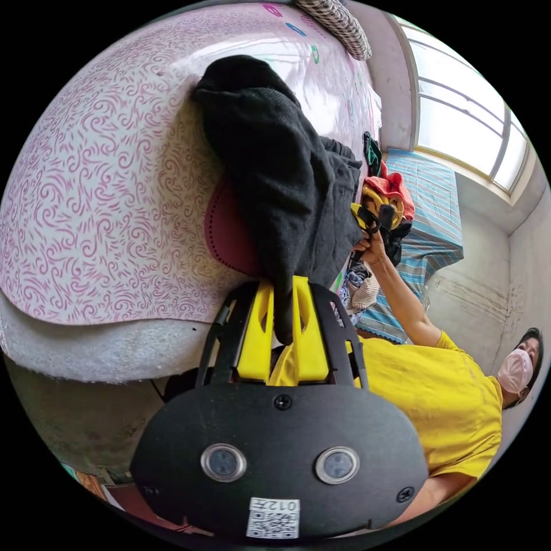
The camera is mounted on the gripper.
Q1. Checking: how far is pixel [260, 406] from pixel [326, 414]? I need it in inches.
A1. approximately 0.9 inches

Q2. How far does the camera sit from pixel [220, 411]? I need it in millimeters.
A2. approximately 43 millimeters

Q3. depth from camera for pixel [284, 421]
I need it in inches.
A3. approximately 1.6 inches

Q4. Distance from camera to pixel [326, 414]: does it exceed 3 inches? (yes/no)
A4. no

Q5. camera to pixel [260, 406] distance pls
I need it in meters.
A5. approximately 0.045 meters

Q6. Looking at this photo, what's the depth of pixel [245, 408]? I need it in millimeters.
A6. approximately 44 millimeters

